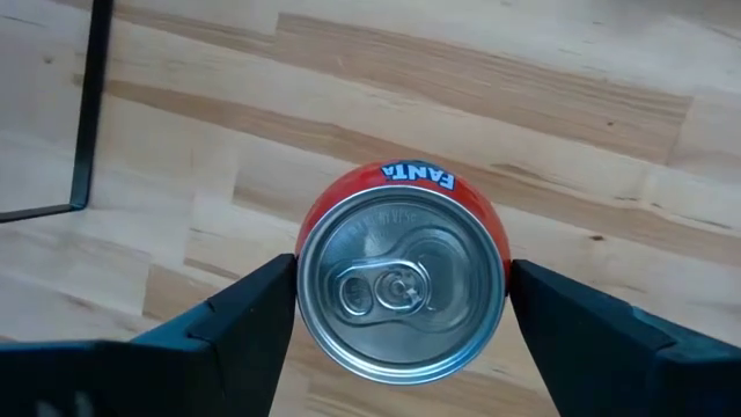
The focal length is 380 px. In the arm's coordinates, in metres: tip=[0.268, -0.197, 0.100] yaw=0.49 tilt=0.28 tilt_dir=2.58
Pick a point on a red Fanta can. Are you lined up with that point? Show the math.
Red Fanta can: pixel (402, 291)
Where the gripper would land: (412, 272)
Offset right in the picture ≈ -0.002 m
Offset up in the picture ≈ -0.002 m
Picture right, in the arm's axes = (cos(yaw), sin(yaw)) = (cos(0.49), sin(0.49)) = (0.882, 0.471)
Picture up, in the arm's axes = (-sin(yaw), cos(yaw)) = (-0.471, 0.882)
Move = offset right × picture right + offset up × picture up = -0.002 × (0.882, 0.471) + (-0.002) × (-0.471, 0.882) = (-0.001, -0.003) m
New position = tip + move = (0.268, -0.197) + (-0.001, -0.003) = (0.267, -0.200) m
Distance to move = √((-0.001)² + (-0.003)²) = 0.003 m
Lined up (within 0.02 m)? 0.003 < 0.02, so yes
